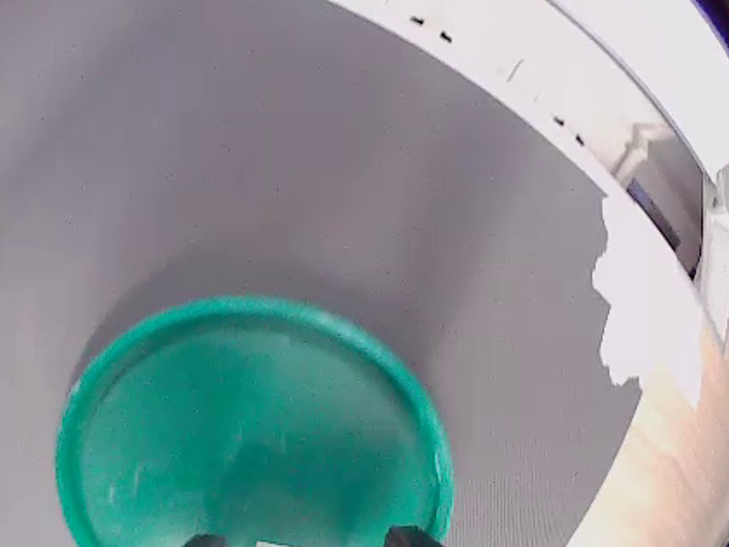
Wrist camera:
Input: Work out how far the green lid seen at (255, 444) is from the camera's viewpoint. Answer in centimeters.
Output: 8.9 centimeters.
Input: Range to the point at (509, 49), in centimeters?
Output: The point at (509, 49) sits about 20.6 centimeters away.
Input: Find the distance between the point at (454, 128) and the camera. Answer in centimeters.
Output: Depth: 10.9 centimeters.
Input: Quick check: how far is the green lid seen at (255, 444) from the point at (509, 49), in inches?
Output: I'd say 8.3 inches.
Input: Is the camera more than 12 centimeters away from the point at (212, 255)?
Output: no
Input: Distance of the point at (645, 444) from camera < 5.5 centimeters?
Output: no
